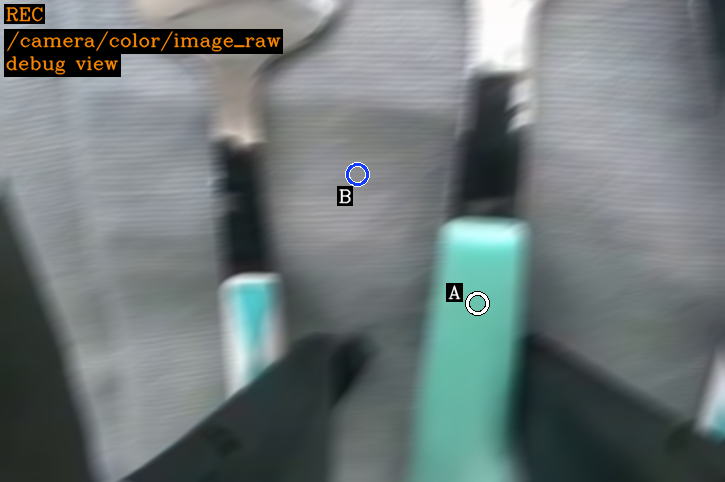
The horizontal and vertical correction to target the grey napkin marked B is 12 mm left and 33 mm up.
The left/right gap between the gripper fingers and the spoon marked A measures 4 mm right.
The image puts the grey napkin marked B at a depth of 96 mm.
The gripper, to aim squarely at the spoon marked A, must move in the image up.
